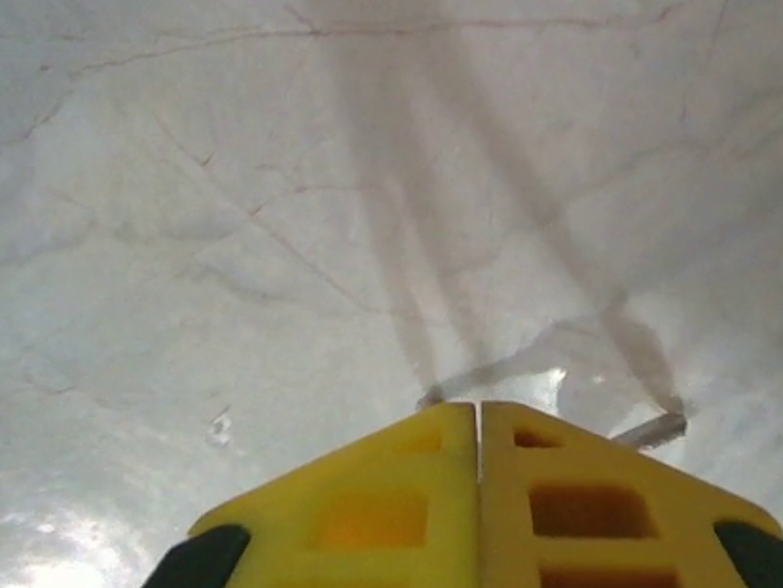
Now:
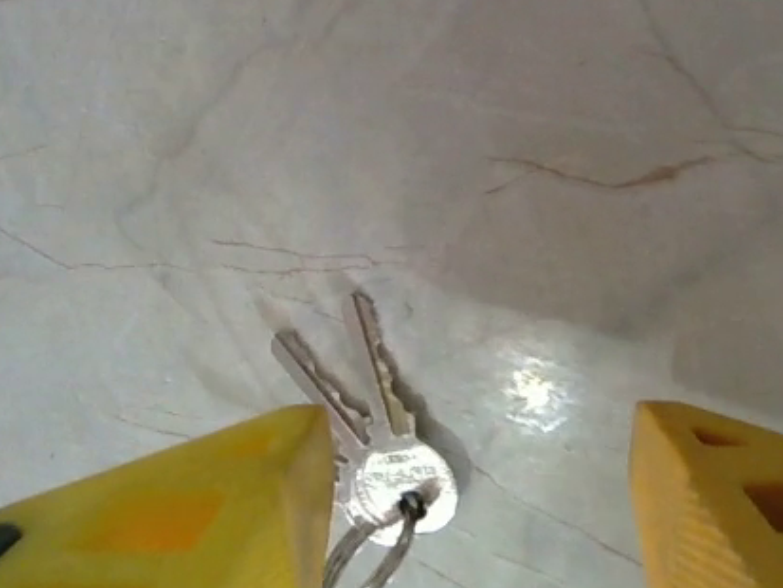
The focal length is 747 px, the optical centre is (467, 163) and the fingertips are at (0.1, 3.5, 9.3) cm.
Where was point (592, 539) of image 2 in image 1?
out of view
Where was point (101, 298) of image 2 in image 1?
[398, 348]
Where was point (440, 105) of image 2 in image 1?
out of view
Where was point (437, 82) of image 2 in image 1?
out of view
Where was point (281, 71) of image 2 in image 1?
[691, 171]
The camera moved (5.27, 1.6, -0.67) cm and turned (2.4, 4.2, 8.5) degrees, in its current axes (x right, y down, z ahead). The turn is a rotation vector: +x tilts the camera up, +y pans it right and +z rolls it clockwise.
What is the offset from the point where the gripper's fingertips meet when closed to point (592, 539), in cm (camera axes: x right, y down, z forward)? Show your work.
Same point in image 1: out of view, so can't triangulate
Depth: about 11.5 cm
Right of the camera = (x - centre x) * depth / focal length = (592 - 467) * 11.5 / 747 = 1.9 cm
Down from the camera = (y - centre y) * depth / focal length = (539 - 163) * 11.5 / 747 = 5.8 cm
From the fingertips = (right, down, depth) - fingertips = (1.9, 5.8, 11.5) - (0.1, 3.5, 9.3) = (1.8, 2.3, 2.2) cm
Between the fingers? no
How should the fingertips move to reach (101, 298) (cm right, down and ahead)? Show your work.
Same point in image 1: (398, 348)
Lens distortion: small
Without the rotation = (398, 348) rotated by (-2.4, -4.2, -8.5) degrees = (373, 396)
Parallax in x = 373 - 101 = 272 px
Pixels from centre = 373 - 467 = -94 px
Depth = (focal length * move right - pixels from centre * move ahead) / parallax = (747 * 5.27 - (-94) * (-0.67)) / 272 = (3936.69 - 62.98) / 272 = 3873.71 / 272 = 14.2 cm
Right of the camera = (x - centre x) * depth / focal length = (101 - 467) * 14.2 / 747 = -7.0 cm
Down from the camera = (y - centre y) * depth / focal length = (298 - 163) * 14.2 / 747 = 2.6 cm
From the fingertips = (right, down, depth) - fingertips = (-7.0, 2.6, 14.2) - (0.1, 3.5, 9.3) = (-7.1, -0.9, 4.9) cm
Between the fingers? no
